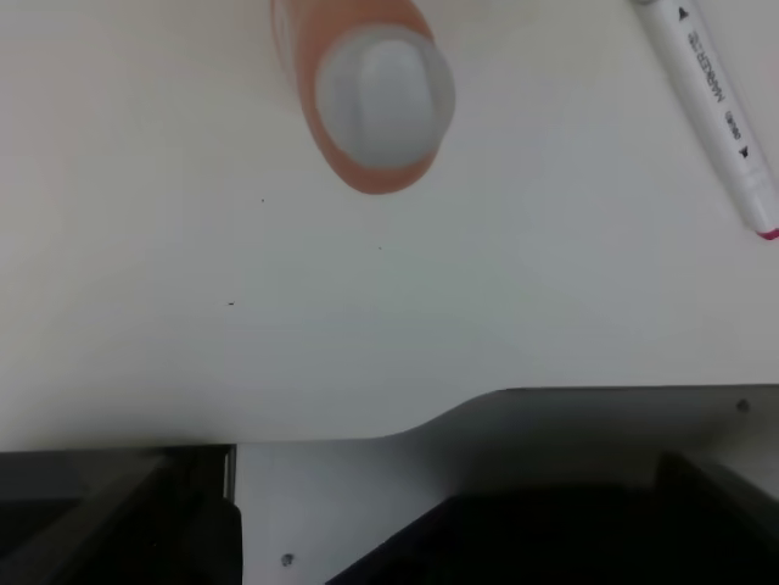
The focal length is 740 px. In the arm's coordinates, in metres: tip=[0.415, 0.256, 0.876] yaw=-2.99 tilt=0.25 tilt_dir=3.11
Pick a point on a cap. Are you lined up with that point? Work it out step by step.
Cap: at (386, 99)
Where the gripper would land: (293, 192)
Error right in the image ≈ 0.008 m
Error up in the image ≈ 0.052 m
Image right, in the arm's axes = (cos(yaw), sin(yaw)) = (cos(-2.99), sin(-2.99)) = (-0.989, -0.151)
Image up, in the arm's axes = (-sin(yaw), cos(yaw)) = (0.151, -0.989)
Move = error right × image right + error up × image up = 0.008 × (-0.989, -0.151) + 0.052 × (0.151, -0.989) = (0.000, -0.053) m
Goal = tip + move = (0.415, 0.256) + (0.000, -0.053) = (0.415, 0.203) m
Distance to move = √(0.000² + (-0.053)²) = 0.053 m
Lined up (within 0.02 m)? 0.053 ≥ 0.02, so no
